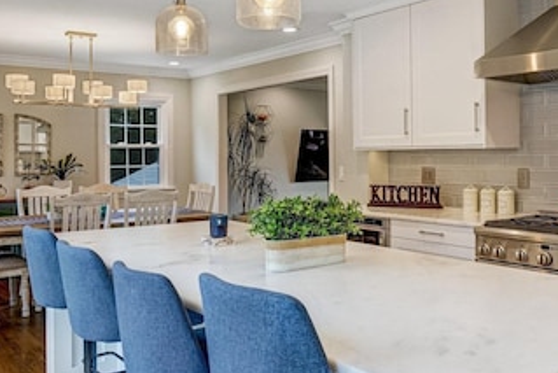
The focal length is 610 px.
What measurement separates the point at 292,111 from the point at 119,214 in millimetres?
3654

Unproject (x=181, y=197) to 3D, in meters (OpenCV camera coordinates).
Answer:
(-1.22, 0.13, 7.88)

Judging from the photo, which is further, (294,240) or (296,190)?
(296,190)

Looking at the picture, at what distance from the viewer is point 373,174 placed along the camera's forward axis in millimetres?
4849

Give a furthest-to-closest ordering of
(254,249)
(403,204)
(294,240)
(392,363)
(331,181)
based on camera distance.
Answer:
(331,181), (403,204), (254,249), (294,240), (392,363)

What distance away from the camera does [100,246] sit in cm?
267

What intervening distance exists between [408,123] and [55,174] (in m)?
4.51

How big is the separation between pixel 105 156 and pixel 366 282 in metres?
6.11

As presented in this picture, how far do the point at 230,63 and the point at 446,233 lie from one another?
4.05m

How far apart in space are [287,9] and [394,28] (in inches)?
81.9

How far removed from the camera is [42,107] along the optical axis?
7.04m

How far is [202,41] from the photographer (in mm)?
2752

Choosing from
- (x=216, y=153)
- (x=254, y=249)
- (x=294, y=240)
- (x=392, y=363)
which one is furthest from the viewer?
(x=216, y=153)

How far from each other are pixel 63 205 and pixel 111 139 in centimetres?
306

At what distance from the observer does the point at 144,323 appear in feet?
5.53

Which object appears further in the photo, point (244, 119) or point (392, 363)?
point (244, 119)

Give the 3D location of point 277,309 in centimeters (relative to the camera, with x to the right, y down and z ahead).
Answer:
(0, 23, 118)

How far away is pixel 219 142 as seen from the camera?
24.3 ft

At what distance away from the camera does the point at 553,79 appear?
140 inches

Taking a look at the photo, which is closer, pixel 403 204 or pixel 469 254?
pixel 469 254

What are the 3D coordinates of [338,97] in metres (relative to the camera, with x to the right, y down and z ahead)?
(0.53, -0.79, 5.36)

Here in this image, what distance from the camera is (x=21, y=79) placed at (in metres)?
5.30

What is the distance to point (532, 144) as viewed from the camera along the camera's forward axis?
12.4 feet
